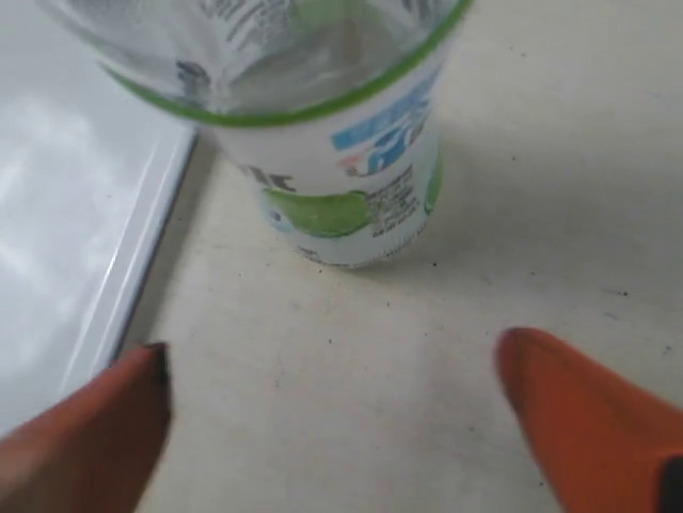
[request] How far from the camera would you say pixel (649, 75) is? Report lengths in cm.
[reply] 21.0
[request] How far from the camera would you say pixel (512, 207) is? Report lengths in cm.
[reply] 20.7
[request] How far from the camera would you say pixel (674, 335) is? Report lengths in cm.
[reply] 19.0
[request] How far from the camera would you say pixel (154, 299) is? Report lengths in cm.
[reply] 21.7
